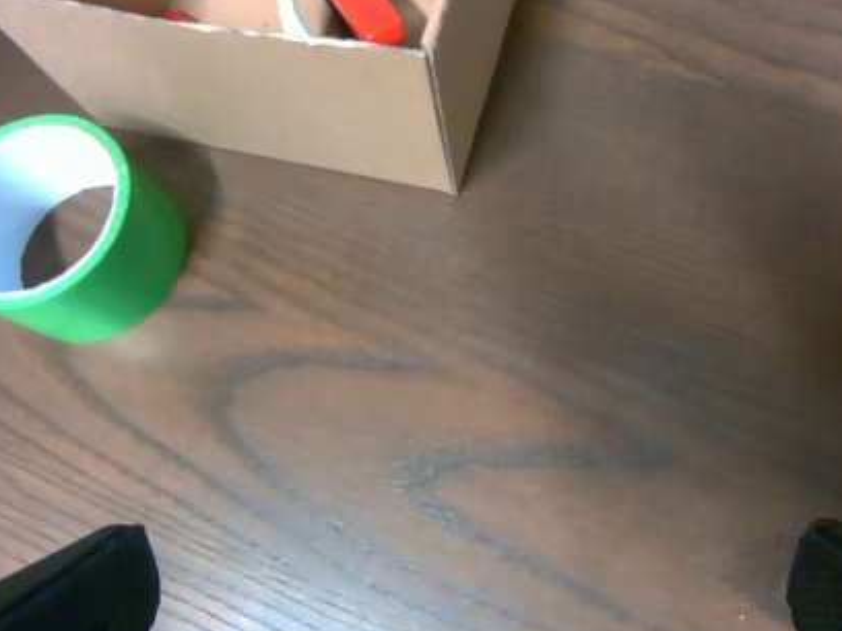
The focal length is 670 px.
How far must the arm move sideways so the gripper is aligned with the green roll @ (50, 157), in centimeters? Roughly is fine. 19 centimeters to the left, approximately.
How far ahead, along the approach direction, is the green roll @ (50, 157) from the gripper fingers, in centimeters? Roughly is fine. Looks like 23 centimeters.
